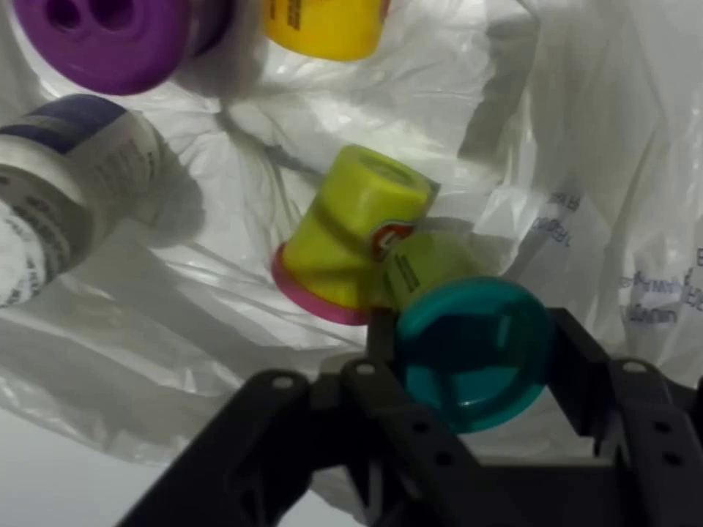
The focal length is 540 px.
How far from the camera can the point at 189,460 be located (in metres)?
0.09

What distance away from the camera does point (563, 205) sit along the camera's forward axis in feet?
0.64

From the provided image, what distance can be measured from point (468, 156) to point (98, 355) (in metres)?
0.15

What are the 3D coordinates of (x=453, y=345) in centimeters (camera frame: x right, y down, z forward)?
(2.9, 2.4, 15.3)

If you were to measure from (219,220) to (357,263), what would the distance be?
0.08 metres

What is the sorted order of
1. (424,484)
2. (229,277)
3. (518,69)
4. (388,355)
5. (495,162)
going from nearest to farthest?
(424,484)
(388,355)
(518,69)
(495,162)
(229,277)

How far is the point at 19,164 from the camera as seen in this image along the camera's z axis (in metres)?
0.16

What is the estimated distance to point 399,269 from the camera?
0.571 ft

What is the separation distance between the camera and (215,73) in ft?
0.66

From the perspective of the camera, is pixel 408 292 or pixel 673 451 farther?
pixel 408 292

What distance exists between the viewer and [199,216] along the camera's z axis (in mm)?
237

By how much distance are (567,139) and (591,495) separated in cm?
13.3

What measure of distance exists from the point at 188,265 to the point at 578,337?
0.17 m

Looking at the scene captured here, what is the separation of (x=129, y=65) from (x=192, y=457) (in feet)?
0.35

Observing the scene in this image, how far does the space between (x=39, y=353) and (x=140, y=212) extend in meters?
0.08

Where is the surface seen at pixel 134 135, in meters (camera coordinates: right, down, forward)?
(-0.081, -0.048, 0.205)

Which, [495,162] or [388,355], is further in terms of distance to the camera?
[495,162]

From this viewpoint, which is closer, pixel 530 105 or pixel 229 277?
pixel 530 105

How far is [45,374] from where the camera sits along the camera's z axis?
17.5cm

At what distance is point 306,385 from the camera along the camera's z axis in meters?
0.12

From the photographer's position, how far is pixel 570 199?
0.631 ft

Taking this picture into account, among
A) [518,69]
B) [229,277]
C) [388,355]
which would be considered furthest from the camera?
[229,277]

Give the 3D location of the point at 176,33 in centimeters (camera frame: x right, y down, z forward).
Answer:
(-4.6, -6.1, 14.5)
